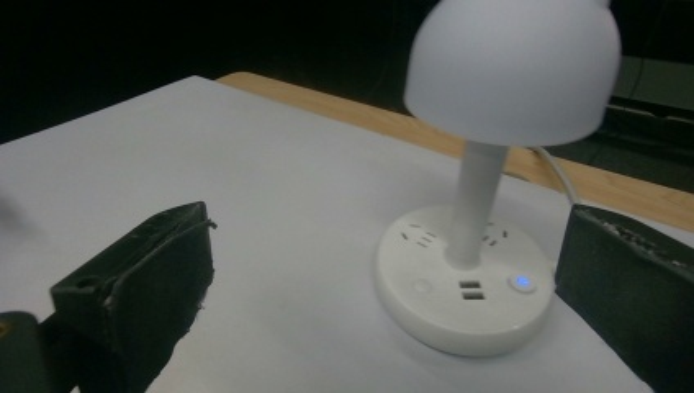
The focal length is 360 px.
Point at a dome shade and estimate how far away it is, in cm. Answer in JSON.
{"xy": [511, 66], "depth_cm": 13.7}
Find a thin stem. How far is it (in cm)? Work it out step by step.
Location: (473, 203)
Opposite edges: (455, 200), (490, 210)
Apparent size = sqrt((490 - 455)**2 + (210 - 200)**2) = 36 px
Real size ~ 2.0 cm
Depth = focal length * real size / apparent size = 360 * 2.0 / 36 = 20.0 cm
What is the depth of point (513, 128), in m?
0.143
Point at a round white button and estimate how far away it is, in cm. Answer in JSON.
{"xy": [421, 287], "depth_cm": 22.7}
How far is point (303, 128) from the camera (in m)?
0.462
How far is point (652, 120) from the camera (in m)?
1.609
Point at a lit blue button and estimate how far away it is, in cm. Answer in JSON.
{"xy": [521, 284], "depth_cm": 22.3}
